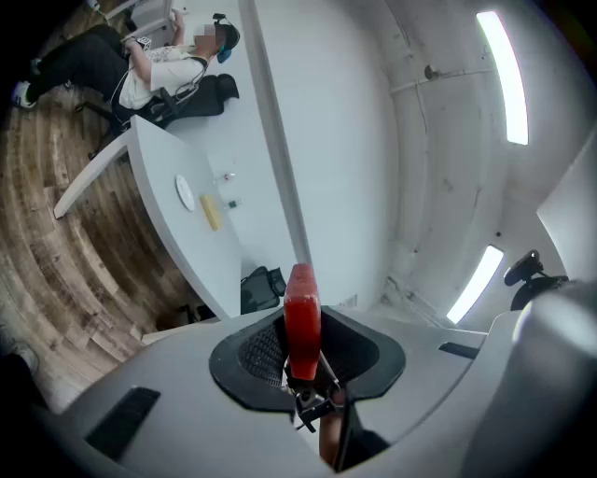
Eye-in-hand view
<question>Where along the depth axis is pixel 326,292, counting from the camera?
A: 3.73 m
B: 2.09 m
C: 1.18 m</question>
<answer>B</answer>
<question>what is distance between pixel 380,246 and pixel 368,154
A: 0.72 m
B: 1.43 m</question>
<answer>B</answer>
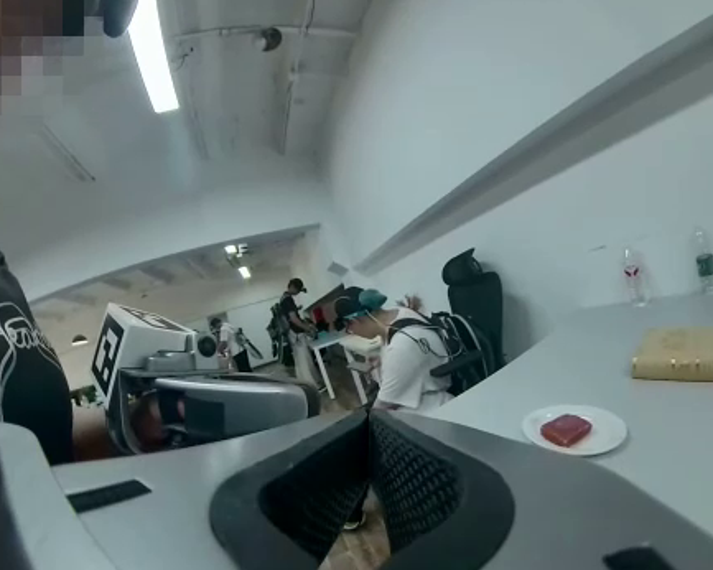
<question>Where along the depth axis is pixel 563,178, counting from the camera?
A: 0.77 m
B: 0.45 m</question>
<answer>A</answer>
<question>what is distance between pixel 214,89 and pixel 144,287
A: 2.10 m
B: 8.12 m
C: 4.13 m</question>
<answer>C</answer>
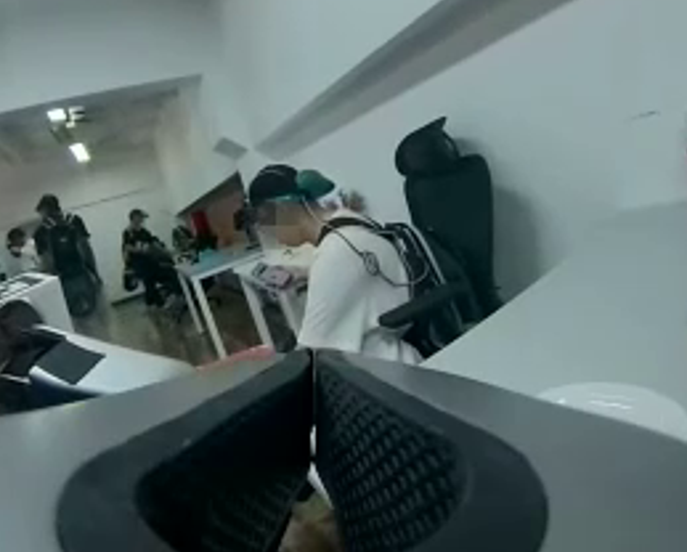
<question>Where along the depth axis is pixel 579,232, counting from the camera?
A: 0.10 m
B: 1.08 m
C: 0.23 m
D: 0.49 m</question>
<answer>B</answer>
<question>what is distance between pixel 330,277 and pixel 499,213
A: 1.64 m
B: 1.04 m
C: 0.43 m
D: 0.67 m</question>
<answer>D</answer>
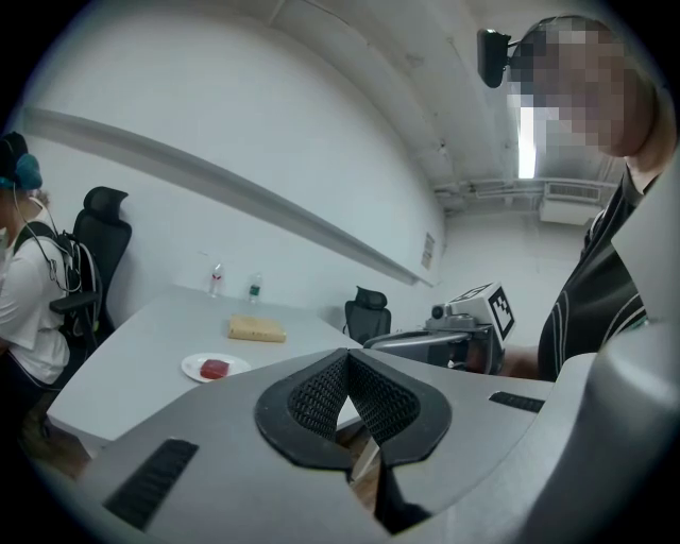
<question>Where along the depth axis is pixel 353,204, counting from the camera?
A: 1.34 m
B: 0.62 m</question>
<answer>A</answer>
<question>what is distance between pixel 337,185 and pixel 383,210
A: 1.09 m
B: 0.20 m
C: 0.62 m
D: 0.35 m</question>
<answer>C</answer>
